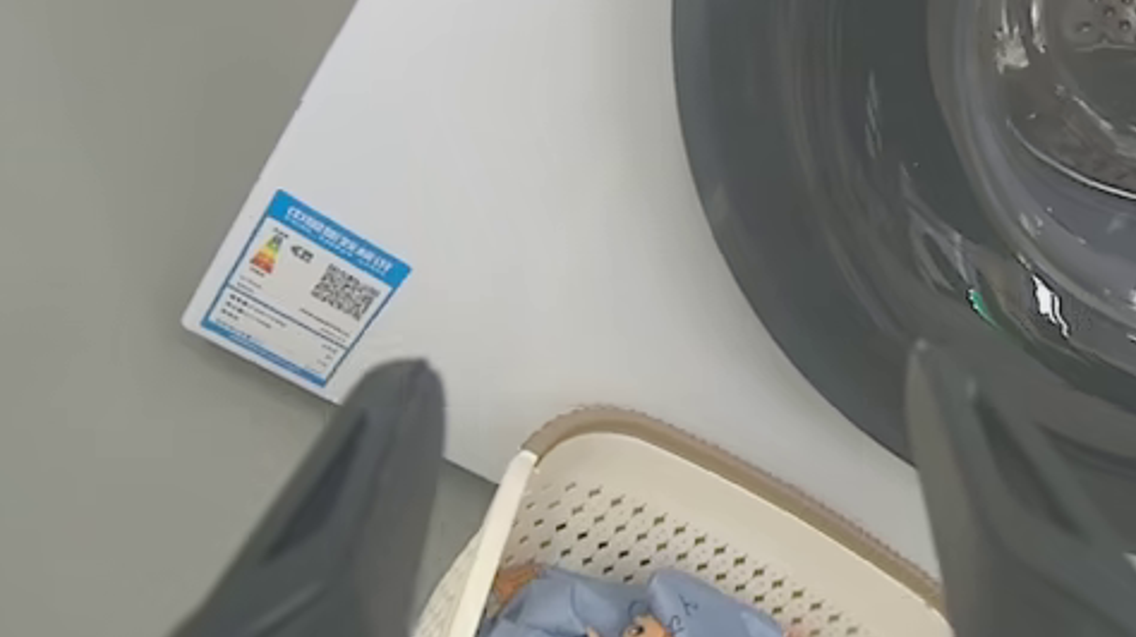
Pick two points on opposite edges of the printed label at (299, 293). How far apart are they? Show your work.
Actual size ≈ 6.1 cm
Edges: (239, 257), (362, 331)
Apparent size = √((362 - 239)² + (331 - 257)²) = 144 px
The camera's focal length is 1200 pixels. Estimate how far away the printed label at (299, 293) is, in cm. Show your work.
Distance from the camera = focal length × actual size / apparent size = 1200 × 6.1 / 144 = 50.8 cm
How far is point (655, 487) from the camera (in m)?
0.547
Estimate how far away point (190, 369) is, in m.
0.557
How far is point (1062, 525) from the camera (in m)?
0.090
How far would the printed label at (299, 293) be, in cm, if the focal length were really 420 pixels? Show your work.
Distance from the camera = focal length × actual size / apparent size = 420 × 6.1 / 144 = 17.8 cm
